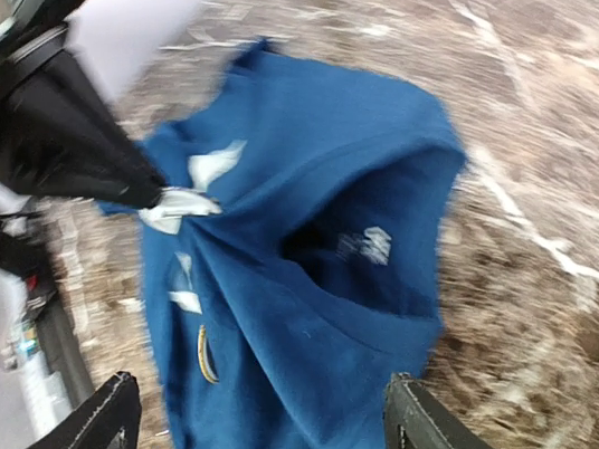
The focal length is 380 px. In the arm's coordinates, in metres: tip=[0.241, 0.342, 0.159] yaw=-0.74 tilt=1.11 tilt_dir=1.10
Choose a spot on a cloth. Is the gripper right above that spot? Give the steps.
Cloth: at (288, 301)
Where the gripper would land: (357, 406)
Offset right in the picture ~ -0.020 m
Offset up in the picture ~ 0.049 m
Picture right, in the arm's axes = (cos(yaw), sin(yaw)) = (cos(-0.74), sin(-0.74)) = (0.738, -0.674)
Picture up, in the arm's axes = (-sin(yaw), cos(yaw)) = (0.674, 0.738)
Move = offset right * picture right + offset up * picture up = -0.020 * (0.738, -0.674) + 0.049 * (0.674, 0.738) = (0.018, 0.050) m
Target = tip + move = (0.241, 0.342) + (0.018, 0.050) = (0.259, 0.392) m
Length of the move = sqrt(0.018**2 + 0.050**2) = 0.053 m
Lined up (within 0.02 m)? 0.053 >= 0.02, so no
